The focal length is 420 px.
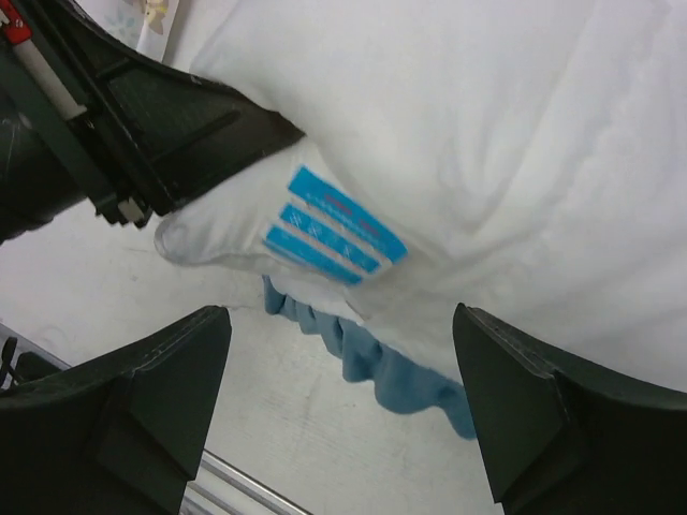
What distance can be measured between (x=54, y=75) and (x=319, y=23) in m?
0.102

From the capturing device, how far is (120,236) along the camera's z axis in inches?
19.66

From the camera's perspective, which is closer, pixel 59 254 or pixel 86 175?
pixel 86 175

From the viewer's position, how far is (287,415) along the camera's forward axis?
0.431m

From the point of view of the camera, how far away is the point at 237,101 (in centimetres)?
19.7

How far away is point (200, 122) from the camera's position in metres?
0.192

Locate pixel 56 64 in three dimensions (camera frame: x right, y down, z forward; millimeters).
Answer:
(-106, -71, 155)

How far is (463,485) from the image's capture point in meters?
0.378

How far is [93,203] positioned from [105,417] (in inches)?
4.79

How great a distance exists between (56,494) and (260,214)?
13.3 centimetres

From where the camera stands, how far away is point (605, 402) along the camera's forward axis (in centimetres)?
6.5

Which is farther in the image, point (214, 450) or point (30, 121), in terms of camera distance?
point (214, 450)

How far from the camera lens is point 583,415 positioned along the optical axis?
0.232 ft

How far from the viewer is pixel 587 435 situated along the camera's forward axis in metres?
0.070

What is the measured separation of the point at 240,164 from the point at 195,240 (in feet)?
0.139

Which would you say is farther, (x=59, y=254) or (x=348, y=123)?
(x=59, y=254)

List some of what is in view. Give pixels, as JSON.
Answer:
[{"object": "blue label", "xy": [335, 227]}]

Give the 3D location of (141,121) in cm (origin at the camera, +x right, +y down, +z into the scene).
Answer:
(-8.7, -5.9, 18.3)
